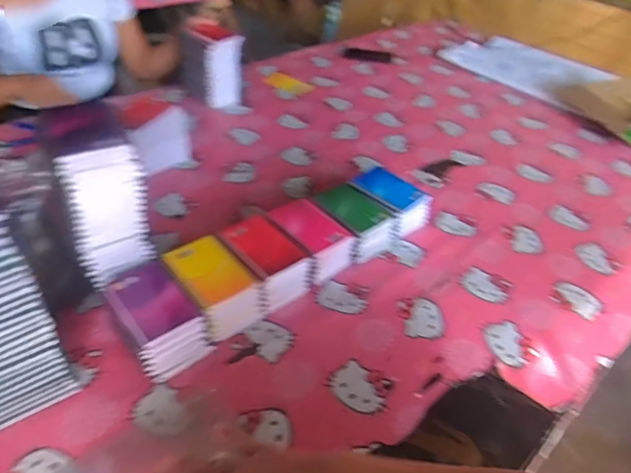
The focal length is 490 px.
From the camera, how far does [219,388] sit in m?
0.67

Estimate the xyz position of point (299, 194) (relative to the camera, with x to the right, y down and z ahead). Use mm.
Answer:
(-33, -88, 1034)

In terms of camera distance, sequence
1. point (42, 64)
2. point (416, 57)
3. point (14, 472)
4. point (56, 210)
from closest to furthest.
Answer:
point (14, 472) < point (56, 210) < point (42, 64) < point (416, 57)

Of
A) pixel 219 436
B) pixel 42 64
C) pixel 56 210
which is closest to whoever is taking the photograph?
pixel 219 436

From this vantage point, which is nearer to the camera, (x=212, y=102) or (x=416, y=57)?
(x=212, y=102)

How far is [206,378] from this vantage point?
67.6cm

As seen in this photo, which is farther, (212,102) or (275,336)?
(212,102)

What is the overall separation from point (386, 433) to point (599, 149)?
3.900 feet

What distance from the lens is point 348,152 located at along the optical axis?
1.25 meters

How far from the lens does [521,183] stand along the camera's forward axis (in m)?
1.20

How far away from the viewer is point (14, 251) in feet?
1.60

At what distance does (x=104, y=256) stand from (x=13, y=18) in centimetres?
77.8

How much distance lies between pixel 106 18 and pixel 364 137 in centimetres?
76.0

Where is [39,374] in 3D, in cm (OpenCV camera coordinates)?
(-33.7, 16.9, 59.5)

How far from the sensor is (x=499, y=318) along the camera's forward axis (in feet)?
2.69

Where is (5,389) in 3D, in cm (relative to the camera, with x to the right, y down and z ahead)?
(-36.6, 18.1, 57.5)

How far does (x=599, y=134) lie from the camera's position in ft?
4.87

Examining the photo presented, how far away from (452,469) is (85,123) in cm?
58.1

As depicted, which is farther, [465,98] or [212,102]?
[465,98]

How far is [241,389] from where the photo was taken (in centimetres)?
66.9

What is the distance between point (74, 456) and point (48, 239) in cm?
28.0

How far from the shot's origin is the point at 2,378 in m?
0.56

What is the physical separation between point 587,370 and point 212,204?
2.453 feet
